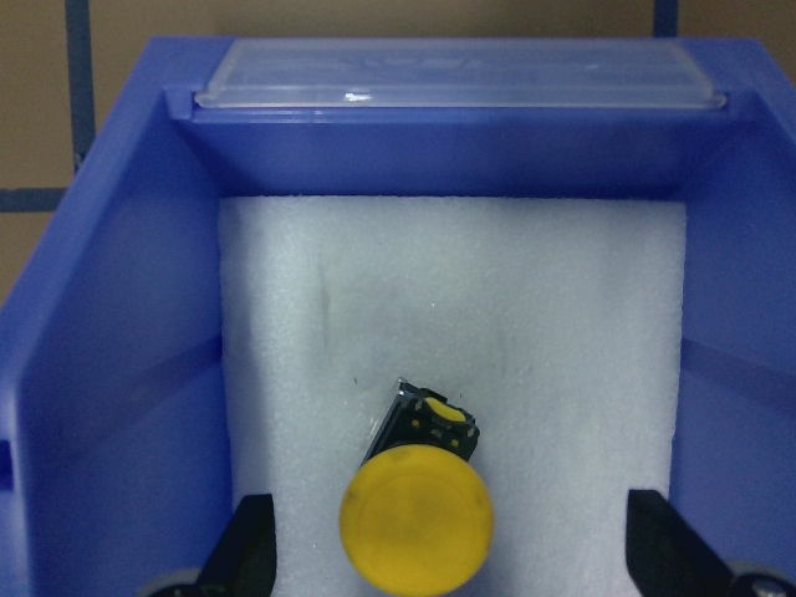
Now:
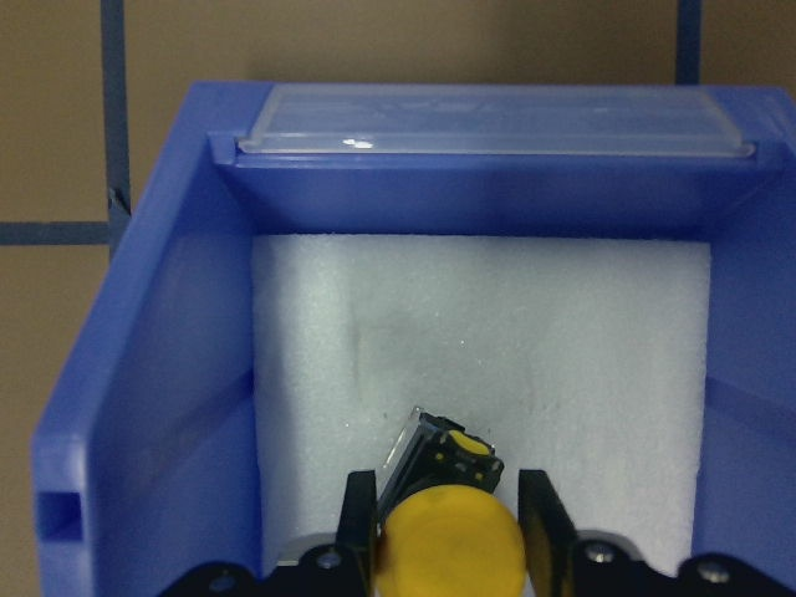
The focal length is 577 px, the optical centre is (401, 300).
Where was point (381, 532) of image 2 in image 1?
moved
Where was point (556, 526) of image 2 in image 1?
on the gripper
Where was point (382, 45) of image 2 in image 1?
out of view
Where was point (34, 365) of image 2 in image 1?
out of view
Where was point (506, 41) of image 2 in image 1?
out of view
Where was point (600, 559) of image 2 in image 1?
on the gripper
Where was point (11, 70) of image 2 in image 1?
out of view
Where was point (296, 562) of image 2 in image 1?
on the gripper
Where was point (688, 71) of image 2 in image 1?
out of view
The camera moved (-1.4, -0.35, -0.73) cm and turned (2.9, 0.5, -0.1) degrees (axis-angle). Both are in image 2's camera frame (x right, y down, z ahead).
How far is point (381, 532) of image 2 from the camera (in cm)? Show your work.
Match in image 1: it moved, so can't triangulate
Depth by eye ~ 14.9 cm
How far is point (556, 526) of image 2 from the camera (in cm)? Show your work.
Match in image 1: it moves with the camera, so can't triangulate
Depth by eye ~ 12.6 cm
